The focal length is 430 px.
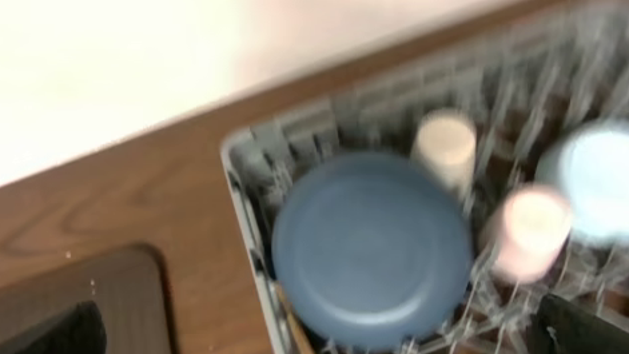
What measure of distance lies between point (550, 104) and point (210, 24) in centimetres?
42.7

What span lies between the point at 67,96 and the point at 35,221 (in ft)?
0.642

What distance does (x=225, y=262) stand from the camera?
528 mm

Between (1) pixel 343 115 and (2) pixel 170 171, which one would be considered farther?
(2) pixel 170 171

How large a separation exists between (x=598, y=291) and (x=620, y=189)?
0.107 m

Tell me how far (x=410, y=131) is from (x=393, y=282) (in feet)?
0.772

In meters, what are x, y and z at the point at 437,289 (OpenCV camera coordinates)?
(0.106, 0.097, 0.375)

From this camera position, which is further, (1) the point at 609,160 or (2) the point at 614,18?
(2) the point at 614,18

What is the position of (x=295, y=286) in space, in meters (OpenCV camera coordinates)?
(-0.017, 0.101, 0.400)

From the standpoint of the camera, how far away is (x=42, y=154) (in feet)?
1.989

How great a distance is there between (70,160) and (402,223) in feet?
1.686

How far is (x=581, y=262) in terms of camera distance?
0.445 metres

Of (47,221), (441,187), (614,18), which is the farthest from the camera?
(47,221)

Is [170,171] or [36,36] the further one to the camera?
[170,171]

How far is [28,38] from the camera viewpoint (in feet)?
1.493

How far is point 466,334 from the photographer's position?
43.3 cm

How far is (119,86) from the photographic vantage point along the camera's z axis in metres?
0.548

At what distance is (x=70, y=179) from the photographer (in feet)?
2.049

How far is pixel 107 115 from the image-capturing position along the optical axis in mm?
584

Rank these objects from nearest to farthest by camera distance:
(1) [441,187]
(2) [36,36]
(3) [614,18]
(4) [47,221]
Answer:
1. (1) [441,187]
2. (2) [36,36]
3. (3) [614,18]
4. (4) [47,221]

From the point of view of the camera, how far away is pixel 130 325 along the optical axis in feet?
1.675

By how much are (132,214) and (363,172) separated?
0.345m

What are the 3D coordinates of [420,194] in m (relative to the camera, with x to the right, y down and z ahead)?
(0.094, 0.015, 0.387)
